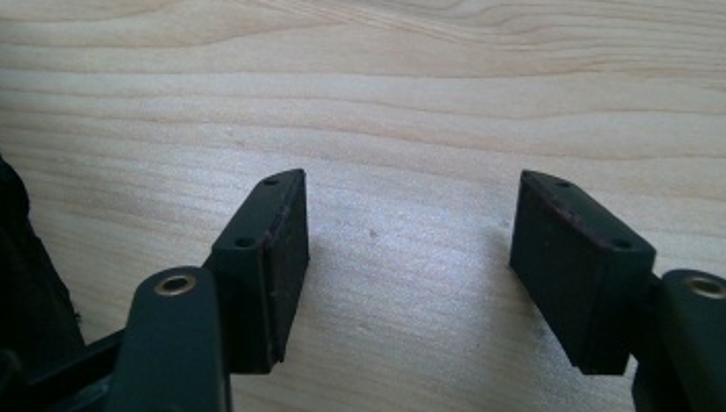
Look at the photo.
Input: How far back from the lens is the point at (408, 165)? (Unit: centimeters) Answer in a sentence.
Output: Looking through the camera, the point at (408, 165) is about 11.9 cm away.
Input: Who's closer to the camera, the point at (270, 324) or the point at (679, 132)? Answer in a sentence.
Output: Looking at the point at (270, 324) and the point at (679, 132), the camera sits closer to the point at (270, 324).
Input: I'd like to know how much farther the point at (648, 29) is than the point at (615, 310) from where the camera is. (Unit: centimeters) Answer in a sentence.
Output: The extra depth of the point at (648, 29) over the point at (615, 310) is 7.4 cm.
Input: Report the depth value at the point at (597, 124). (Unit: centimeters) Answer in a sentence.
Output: The point at (597, 124) has a depth from the camera of 12.4 cm.
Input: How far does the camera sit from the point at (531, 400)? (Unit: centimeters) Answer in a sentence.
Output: In camera coordinates, the point at (531, 400) has a depth of 9.2 cm.
